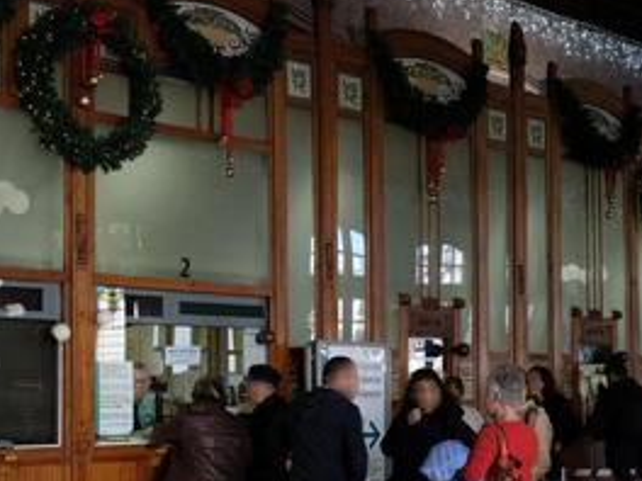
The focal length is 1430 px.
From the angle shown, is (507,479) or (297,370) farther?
(297,370)

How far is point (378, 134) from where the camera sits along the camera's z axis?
9970 mm

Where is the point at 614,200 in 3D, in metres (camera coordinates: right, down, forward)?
(2.50, -0.35, 12.12)

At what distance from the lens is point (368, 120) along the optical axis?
9942mm

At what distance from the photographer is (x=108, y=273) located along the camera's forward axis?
8369mm

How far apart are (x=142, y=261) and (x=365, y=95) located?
2.24m

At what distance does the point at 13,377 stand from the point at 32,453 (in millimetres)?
421

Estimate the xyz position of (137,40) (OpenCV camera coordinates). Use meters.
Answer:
(-1.05, -1.15, 8.46)

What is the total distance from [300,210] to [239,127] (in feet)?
2.26

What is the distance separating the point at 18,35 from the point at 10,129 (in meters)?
0.52

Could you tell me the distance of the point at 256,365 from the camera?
8483mm

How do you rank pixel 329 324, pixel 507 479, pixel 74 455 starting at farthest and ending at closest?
pixel 329 324 > pixel 74 455 > pixel 507 479

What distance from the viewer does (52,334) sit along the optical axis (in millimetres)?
7979

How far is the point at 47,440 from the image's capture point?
7952 mm

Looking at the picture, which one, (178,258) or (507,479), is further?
(178,258)

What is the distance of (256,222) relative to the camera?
9.19 m

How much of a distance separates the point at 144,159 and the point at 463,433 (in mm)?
2502

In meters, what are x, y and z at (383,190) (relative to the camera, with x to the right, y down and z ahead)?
(0.43, -0.35, 10.01)

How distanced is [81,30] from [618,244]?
5.72 meters

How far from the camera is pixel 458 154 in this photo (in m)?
10.7

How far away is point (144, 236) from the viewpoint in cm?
860

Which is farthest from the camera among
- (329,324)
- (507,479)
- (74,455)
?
(329,324)
